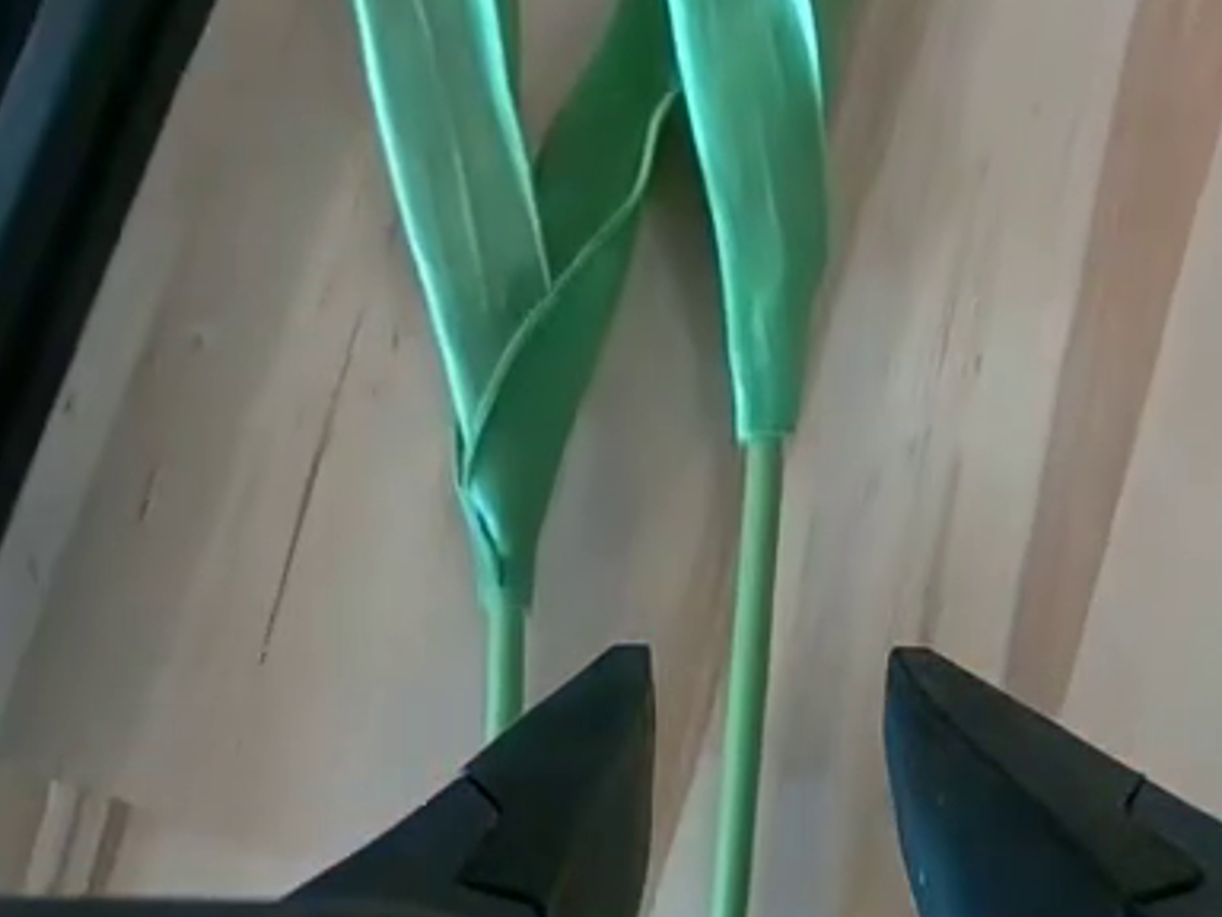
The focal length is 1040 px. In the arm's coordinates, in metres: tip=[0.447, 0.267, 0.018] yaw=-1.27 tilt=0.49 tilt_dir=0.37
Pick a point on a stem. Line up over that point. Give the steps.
Stem: at (762, 453)
Where the gripper would land: (778, 698)
Offset right in the picture ≈ -0.002 m
Offset up in the picture ≈ 0.028 m
Picture right, in the arm's axes = (cos(yaw), sin(yaw)) = (cos(-1.27), sin(-1.27)) = (0.296, -0.955)
Picture up, in the arm's axes = (-sin(yaw), cos(yaw)) = (0.955, 0.296)
Move = offset right × picture right + offset up × picture up = -0.002 × (0.296, -0.955) + 0.028 × (0.955, 0.296) = (0.026, 0.010) m
Goal = tip + move = (0.447, 0.267) + (0.026, 0.010) = (0.473, 0.277) m
Length of the move = √(0.026² + 0.010²) = 0.028 m
Already lined up (within 0.02 m)? 0.028 ≥ 0.02, so no
